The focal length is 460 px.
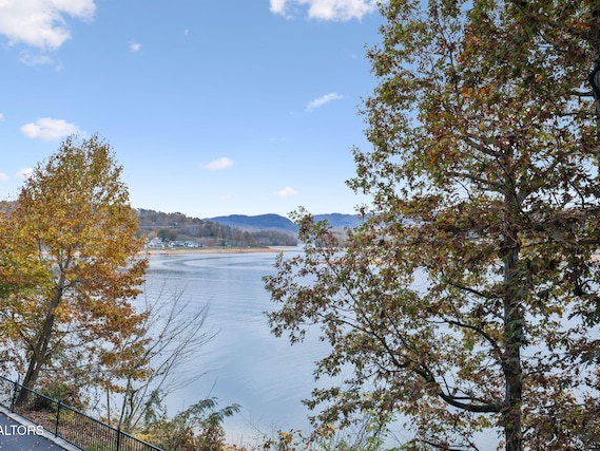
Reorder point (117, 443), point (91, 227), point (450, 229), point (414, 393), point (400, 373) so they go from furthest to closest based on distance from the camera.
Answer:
point (91, 227) > point (117, 443) > point (400, 373) > point (414, 393) > point (450, 229)

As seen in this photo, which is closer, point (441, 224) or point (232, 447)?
point (441, 224)

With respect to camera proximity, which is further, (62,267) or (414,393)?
(62,267)

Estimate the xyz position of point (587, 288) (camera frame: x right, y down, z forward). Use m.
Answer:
(3.32, 0.73, 5.46)

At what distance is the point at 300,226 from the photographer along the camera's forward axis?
28.1 feet

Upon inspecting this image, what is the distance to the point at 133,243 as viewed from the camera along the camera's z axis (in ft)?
53.0

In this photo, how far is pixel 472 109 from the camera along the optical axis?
629 centimetres

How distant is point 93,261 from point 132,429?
5.74m

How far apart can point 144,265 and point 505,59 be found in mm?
14106

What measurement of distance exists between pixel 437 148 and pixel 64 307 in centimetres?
1355

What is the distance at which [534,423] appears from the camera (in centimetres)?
466

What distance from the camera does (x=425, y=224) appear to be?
20.9 ft

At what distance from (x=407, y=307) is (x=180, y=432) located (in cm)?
856

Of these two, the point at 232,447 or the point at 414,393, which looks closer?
the point at 414,393

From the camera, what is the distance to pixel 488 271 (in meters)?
8.69

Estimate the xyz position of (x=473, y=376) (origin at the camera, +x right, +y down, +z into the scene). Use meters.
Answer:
(2.85, 2.48, 7.71)

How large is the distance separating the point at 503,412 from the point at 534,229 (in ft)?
10.4

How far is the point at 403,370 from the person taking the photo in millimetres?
7653

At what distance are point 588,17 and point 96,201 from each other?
1584cm

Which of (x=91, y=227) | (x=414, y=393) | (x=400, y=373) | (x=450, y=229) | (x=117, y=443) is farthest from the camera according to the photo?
(x=91, y=227)

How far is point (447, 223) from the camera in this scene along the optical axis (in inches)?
197

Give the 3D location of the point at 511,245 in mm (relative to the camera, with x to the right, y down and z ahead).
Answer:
(1855, 176, 4125)

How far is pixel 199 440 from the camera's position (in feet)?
41.4
